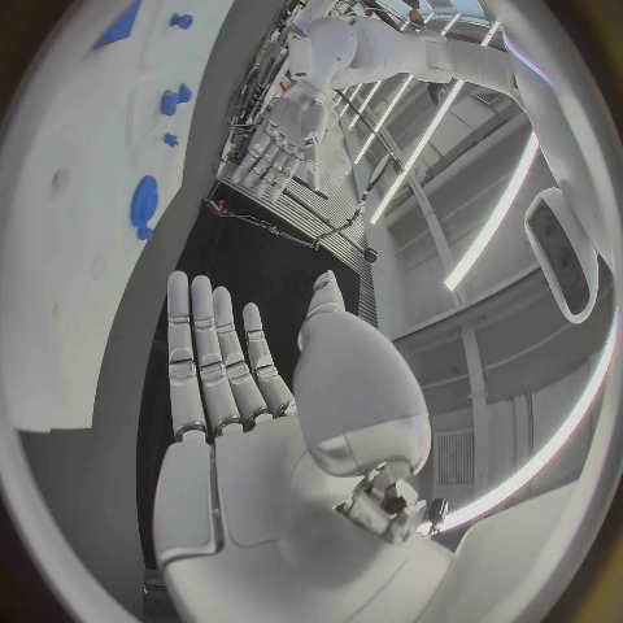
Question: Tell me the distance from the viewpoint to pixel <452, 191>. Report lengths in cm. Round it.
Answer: 195 cm

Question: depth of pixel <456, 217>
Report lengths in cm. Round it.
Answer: 191 cm

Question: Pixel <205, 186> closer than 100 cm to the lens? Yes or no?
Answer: yes

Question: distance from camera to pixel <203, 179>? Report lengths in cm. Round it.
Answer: 49 cm

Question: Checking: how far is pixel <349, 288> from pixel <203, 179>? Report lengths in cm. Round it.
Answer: 129 cm

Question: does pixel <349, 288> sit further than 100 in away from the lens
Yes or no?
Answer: no

